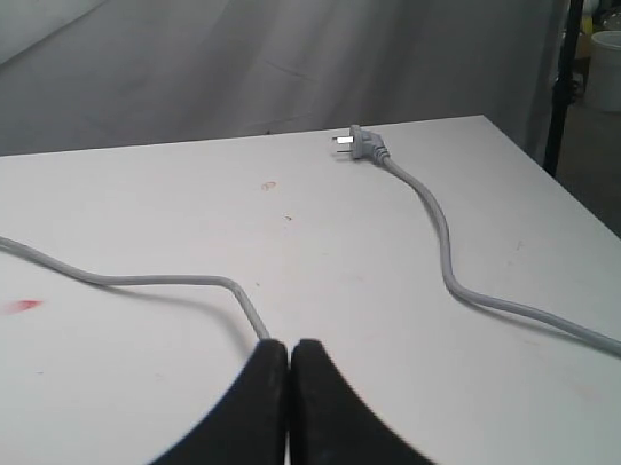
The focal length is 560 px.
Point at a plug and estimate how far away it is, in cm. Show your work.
Pixel: (367, 143)
Opposite edges: (355, 160), (368, 130)
Size in the image = √((368 − 355)² + (160 − 130)²) = 33 px
Physical size ≈ 3.3 cm
Distance = focal length × physical size / size in the image = 560 × 3.3 / 33 = 56.0 cm
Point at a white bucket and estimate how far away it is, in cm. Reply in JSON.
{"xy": [619, 50], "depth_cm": 242.5}
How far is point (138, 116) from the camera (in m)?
0.938
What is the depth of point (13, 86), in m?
0.880
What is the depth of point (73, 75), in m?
0.887
